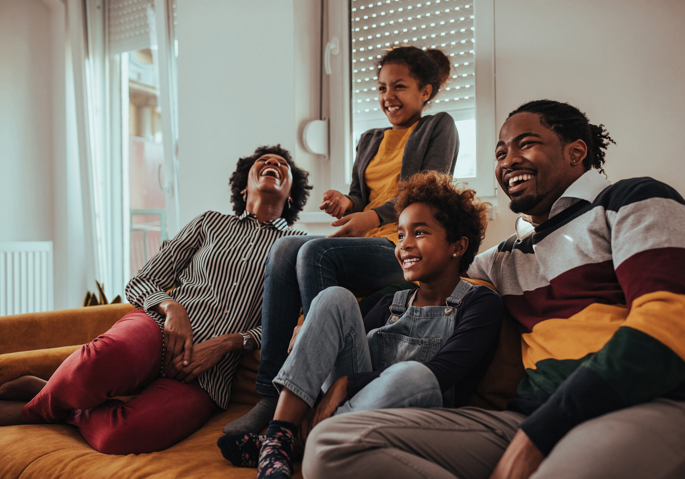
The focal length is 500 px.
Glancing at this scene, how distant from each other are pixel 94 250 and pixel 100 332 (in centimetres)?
186

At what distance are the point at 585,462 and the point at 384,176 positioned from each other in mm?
1376

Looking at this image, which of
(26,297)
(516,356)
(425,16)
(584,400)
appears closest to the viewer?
(584,400)

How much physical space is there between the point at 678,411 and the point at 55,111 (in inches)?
165

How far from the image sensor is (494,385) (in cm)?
124

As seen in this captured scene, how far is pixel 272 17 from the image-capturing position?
269cm

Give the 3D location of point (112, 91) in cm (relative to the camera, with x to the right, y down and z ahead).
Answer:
(-174, -112, 377)

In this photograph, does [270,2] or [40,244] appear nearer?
[270,2]

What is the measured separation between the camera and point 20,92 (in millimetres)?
3564

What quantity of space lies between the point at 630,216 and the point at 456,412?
1.74ft

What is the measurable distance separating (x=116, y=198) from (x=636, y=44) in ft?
11.2

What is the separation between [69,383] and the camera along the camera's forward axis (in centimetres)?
138

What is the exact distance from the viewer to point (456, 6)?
7.77 ft

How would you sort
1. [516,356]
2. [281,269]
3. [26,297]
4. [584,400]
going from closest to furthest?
[584,400]
[516,356]
[281,269]
[26,297]

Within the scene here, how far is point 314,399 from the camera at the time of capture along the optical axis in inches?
44.5

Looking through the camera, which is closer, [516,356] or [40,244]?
[516,356]

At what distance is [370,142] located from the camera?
210cm

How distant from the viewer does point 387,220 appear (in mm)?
1762

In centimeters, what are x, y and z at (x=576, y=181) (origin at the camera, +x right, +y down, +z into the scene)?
(56, -14, 118)

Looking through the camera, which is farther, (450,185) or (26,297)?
(26,297)

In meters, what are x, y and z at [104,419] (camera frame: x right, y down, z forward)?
(-0.65, 0.49, 1.36)

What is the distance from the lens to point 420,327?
1281 mm

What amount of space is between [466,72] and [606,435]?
192cm
